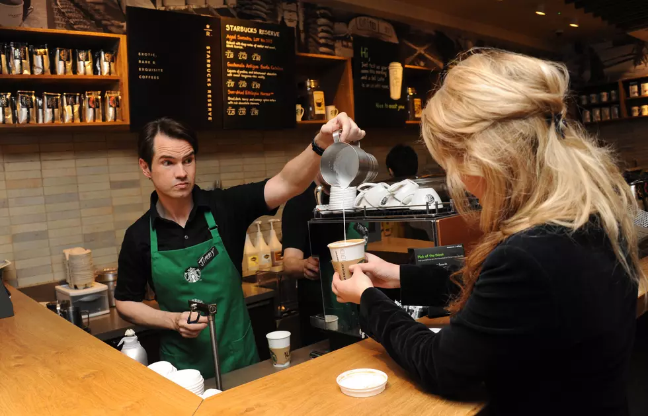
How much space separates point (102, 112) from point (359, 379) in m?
2.68

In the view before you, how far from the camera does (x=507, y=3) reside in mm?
5492

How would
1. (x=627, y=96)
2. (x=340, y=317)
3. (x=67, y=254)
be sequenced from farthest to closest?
(x=627, y=96) > (x=67, y=254) > (x=340, y=317)

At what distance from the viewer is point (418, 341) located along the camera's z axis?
1.12 m

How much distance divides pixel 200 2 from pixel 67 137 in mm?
1379

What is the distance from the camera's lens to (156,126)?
229cm

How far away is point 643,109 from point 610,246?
7.02 metres

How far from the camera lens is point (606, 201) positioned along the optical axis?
3.40 feet

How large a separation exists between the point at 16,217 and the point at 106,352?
85.0 inches

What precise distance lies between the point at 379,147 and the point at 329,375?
4225 millimetres

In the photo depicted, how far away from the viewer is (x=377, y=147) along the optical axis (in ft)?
17.5

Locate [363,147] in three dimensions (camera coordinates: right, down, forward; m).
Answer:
(0.38, -0.59, 5.23)

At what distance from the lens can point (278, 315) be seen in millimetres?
3461

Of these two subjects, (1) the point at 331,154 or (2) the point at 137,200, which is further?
(2) the point at 137,200

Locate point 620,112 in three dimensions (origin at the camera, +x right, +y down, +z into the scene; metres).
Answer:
(3.91, -1.25, 7.13)

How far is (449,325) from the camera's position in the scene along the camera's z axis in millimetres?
1063

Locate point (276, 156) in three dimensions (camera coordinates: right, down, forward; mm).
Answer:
(-400, -430, 4516)

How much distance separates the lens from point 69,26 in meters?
3.39

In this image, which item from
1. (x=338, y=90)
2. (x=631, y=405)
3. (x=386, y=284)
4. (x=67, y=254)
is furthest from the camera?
(x=338, y=90)

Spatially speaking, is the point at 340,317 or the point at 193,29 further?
the point at 193,29

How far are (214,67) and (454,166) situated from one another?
2.98 metres

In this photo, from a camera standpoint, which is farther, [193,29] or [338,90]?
[338,90]

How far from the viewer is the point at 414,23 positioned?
5535 millimetres
